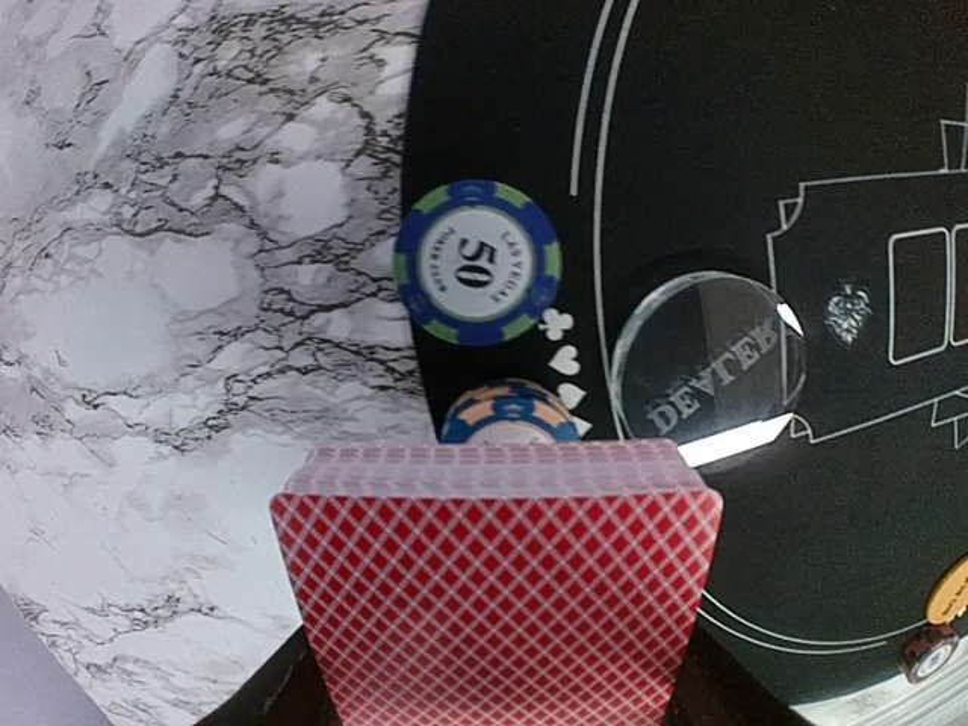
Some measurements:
<question>With fake shallow focus locked on the nearest part of the scene, which of the blue disc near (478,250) or the pink card near (508,586) would look softer?</question>
<answer>the blue disc</answer>
<question>Rotate this image 180 degrees: would the pink card near (508,586) then appear lower than the blue disc?</question>
<answer>no</answer>
